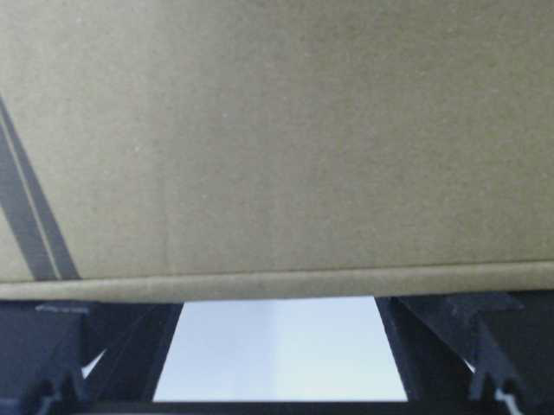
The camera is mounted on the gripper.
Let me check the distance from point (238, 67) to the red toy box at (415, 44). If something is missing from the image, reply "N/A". N/A
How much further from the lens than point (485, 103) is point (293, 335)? approx. 24cm
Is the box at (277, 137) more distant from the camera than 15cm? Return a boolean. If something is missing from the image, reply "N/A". false
